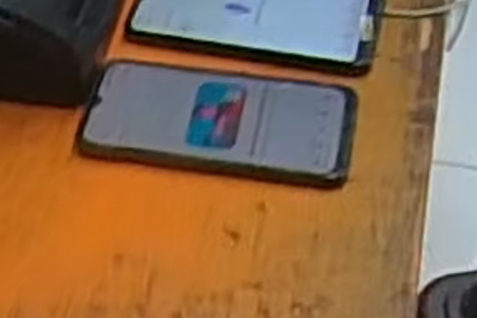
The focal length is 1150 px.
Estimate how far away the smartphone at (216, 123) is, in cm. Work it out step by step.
Edge pixels: (88, 104), (352, 139)
True size parallel to the image plane ≈ 17.0 cm
Size in the image = √((352 − 88)² + (139 − 104)²) = 266 px
Depth = focal length × true size ÷ size in the image = 1150 × 17.0 ÷ 266 = 73.5 cm
